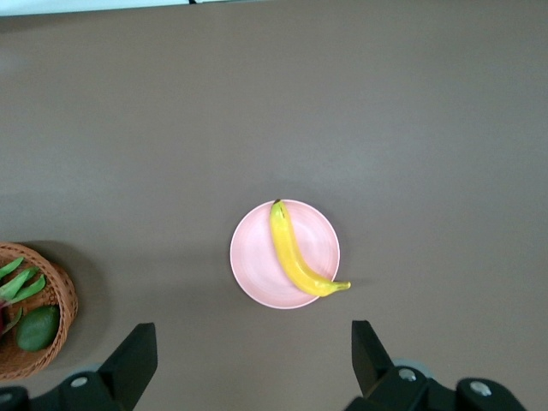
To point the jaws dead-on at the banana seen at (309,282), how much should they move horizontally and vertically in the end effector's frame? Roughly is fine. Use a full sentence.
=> The in-plane displacement from the gripper axis to the banana seen at (309,282) amounts to 7 centimeters right and 12 centimeters down.
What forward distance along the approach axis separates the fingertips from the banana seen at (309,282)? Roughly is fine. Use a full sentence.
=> Moving straight along its axis, the tool tip reaches the level of the banana seen at (309,282) after 40 centimeters.
